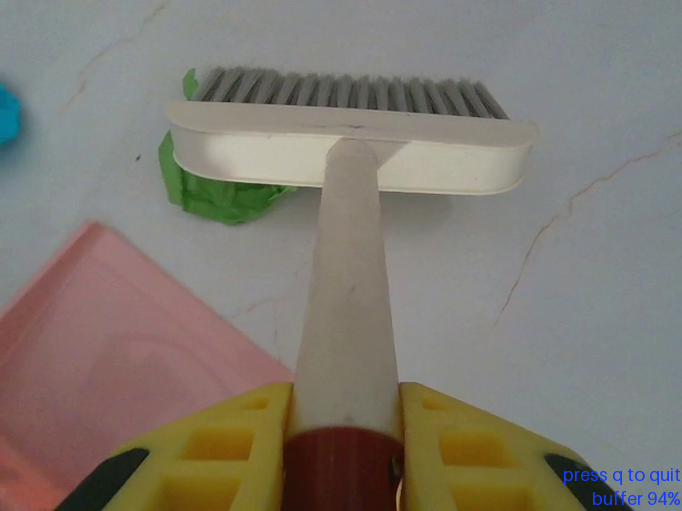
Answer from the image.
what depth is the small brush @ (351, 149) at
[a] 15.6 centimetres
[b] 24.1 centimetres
a

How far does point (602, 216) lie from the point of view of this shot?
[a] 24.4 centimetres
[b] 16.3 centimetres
a

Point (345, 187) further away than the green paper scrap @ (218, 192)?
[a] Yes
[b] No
b

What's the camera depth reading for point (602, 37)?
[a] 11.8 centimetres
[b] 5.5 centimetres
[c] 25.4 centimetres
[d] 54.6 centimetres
c

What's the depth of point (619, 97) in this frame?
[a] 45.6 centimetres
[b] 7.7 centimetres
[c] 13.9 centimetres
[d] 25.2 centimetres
d

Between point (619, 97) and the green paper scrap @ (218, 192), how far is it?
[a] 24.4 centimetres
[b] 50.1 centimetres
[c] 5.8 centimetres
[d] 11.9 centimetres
a

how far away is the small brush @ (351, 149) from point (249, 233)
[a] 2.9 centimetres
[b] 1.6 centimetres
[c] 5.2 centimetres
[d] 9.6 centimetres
d

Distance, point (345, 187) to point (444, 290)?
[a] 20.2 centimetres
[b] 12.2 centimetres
b

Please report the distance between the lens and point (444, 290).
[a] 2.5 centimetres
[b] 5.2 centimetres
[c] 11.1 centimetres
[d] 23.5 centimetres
d

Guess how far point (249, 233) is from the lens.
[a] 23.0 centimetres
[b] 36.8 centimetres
a

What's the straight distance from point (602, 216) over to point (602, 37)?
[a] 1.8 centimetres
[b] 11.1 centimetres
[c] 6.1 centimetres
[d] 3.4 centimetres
b

